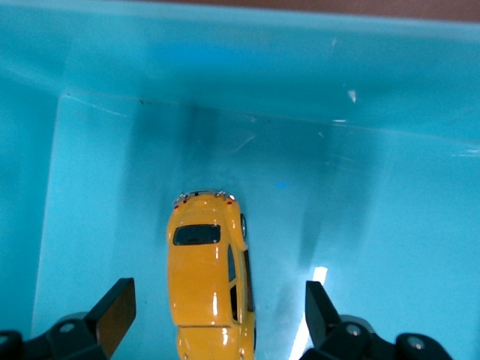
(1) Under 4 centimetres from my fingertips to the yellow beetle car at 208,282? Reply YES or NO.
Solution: YES
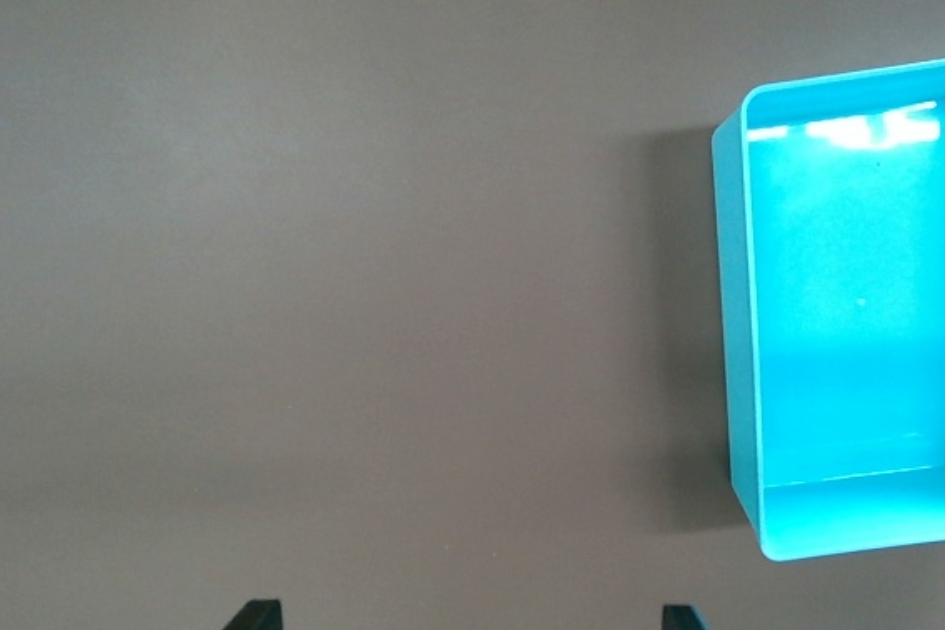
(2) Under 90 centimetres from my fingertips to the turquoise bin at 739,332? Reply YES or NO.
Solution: YES
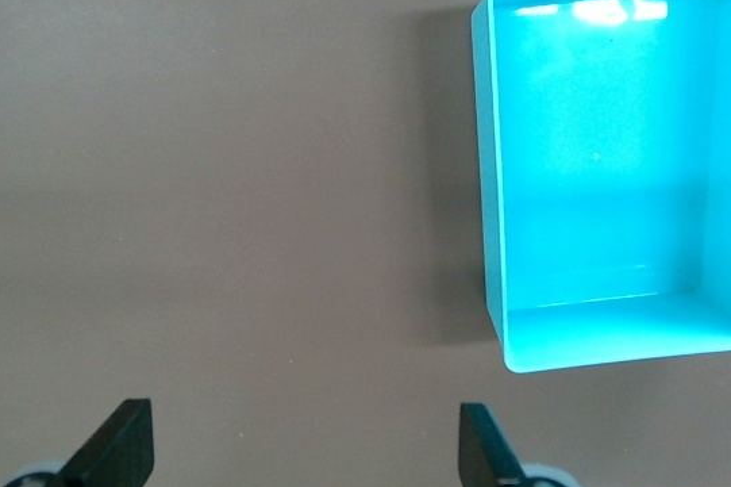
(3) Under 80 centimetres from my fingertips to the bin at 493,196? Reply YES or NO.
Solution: YES
